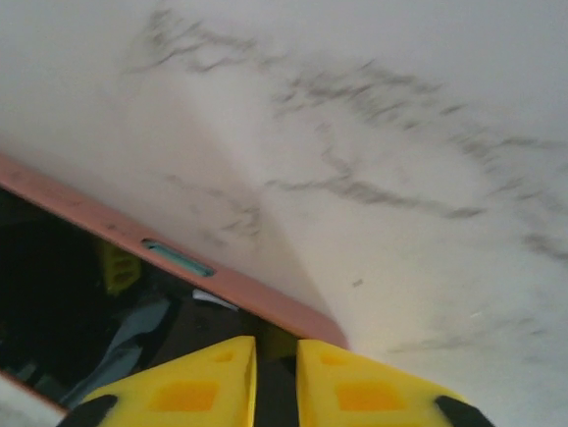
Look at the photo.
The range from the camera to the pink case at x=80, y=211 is 0.101 metres.
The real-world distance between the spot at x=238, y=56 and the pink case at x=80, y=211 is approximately 0.058 metres.
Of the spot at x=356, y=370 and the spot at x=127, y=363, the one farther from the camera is the spot at x=127, y=363.
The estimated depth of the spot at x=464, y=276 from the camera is 0.086 metres.
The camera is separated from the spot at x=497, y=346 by 0.089 metres.
